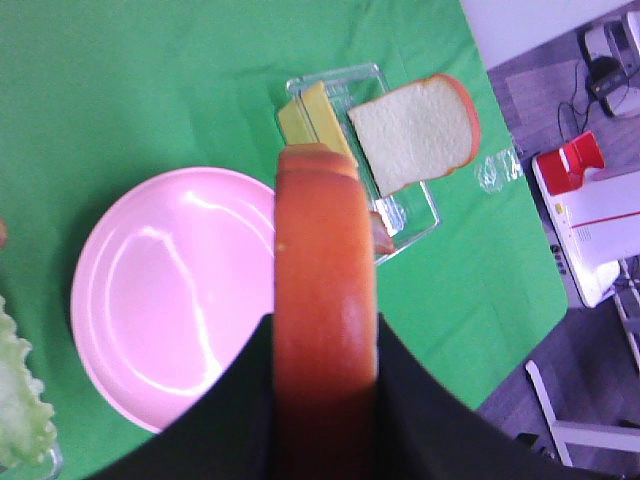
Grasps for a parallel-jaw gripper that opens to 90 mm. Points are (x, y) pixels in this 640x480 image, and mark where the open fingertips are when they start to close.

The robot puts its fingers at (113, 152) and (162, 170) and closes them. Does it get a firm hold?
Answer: No

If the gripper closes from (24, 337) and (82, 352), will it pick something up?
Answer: No

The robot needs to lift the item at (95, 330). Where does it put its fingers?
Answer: [[74, 231], [128, 254]]

